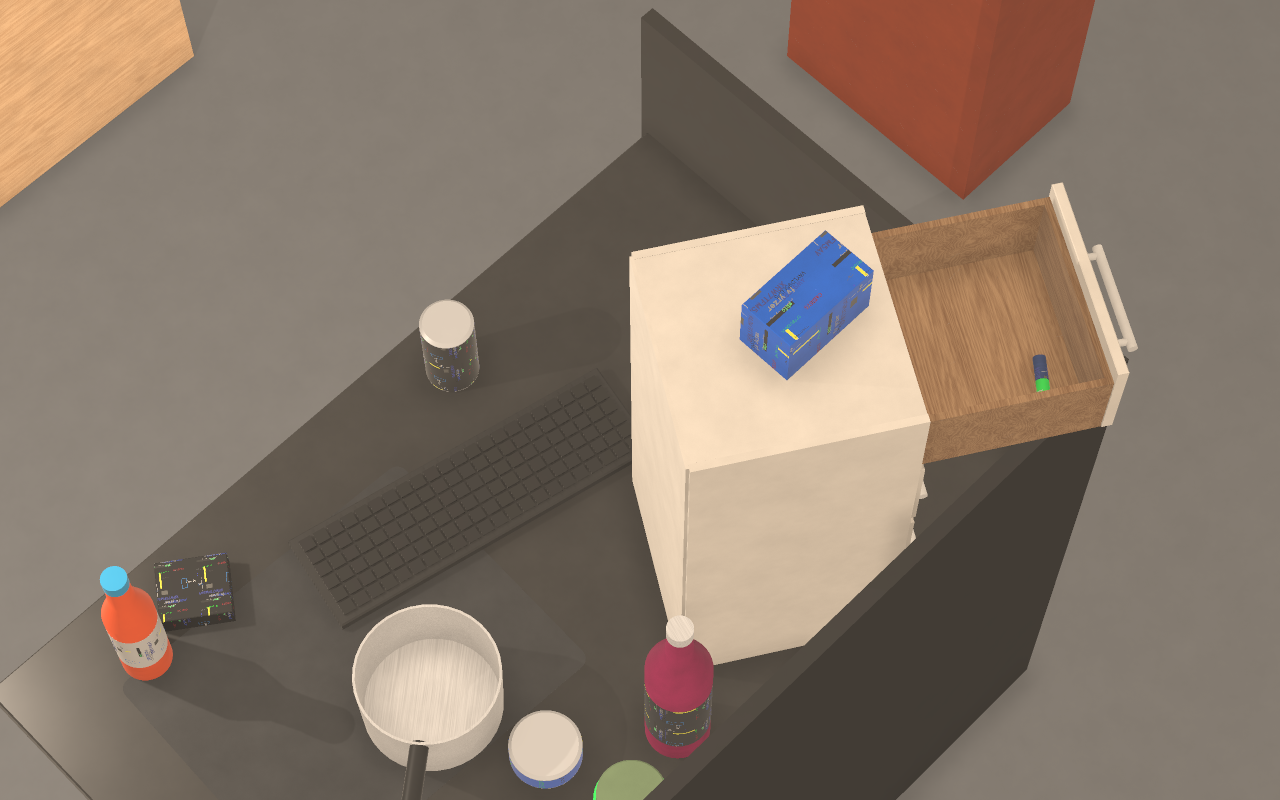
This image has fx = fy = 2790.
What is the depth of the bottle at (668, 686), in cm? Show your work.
Physical size: about 7.4 cm
Edge pixels: (644, 686), (712, 686)
Size in the image = 712 - 644 = 68 px
Distance = focal length * physical size / size in the image = 2790 * 7.4 / 68 = 303.6 cm
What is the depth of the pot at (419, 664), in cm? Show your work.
Physical size: about 18.9 cm
Edge pixels: (393, 613), (468, 760)
Size in the image = sqrt((468 - 393)^2 + (760 - 613)^2) = 165 px
Distance = focal length * physical size / size in the image = 2790 * 18.9 / 165 = 319.6 cm
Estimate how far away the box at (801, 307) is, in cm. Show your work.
Physical size: about 14.1 cm
Edge pixels: (754, 351), (857, 257)
Size in the image = sqrt((857 - 754)^2 + (351 - 257)^2) = 139 px
Distance = focal length * physical size / size in the image = 2790 * 14.1 / 139 = 283.0 cm
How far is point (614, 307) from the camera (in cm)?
347.8
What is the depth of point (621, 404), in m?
3.401
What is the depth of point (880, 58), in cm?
414.6
